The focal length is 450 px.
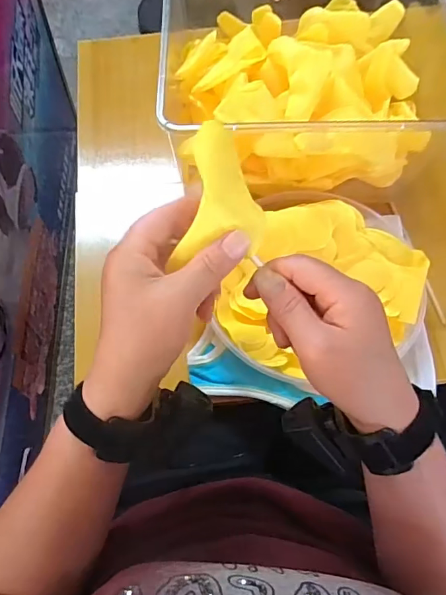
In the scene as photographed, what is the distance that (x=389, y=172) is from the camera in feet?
1.810

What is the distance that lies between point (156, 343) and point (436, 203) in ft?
1.473

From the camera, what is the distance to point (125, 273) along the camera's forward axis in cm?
28.2

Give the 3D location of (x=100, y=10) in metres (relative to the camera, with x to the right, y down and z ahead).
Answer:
(-0.384, -0.866, 1.458)

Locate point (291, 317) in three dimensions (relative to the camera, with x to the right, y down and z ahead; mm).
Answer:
(43, 15, 302)

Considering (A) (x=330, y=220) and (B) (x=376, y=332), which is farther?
(A) (x=330, y=220)

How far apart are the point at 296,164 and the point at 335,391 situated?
32.1cm

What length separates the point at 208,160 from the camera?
0.286 metres

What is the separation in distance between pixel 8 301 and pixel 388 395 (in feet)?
2.091

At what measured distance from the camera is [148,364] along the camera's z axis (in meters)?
0.276

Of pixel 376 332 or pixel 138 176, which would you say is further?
pixel 138 176

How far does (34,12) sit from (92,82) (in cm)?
40.2

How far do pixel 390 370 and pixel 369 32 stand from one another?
18.26 inches

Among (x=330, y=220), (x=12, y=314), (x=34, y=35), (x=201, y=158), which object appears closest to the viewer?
(x=201, y=158)

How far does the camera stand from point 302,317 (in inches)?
11.74

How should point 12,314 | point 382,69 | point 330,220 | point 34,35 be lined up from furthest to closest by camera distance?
1. point 34,35
2. point 12,314
3. point 382,69
4. point 330,220

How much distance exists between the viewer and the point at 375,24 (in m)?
0.593

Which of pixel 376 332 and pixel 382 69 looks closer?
pixel 376 332

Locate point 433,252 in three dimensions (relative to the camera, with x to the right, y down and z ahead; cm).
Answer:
(24.3, -4.8, 56.3)

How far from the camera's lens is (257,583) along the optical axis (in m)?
0.261

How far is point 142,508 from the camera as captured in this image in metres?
0.380

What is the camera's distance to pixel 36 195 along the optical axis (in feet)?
2.879

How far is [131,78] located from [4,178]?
0.859 ft
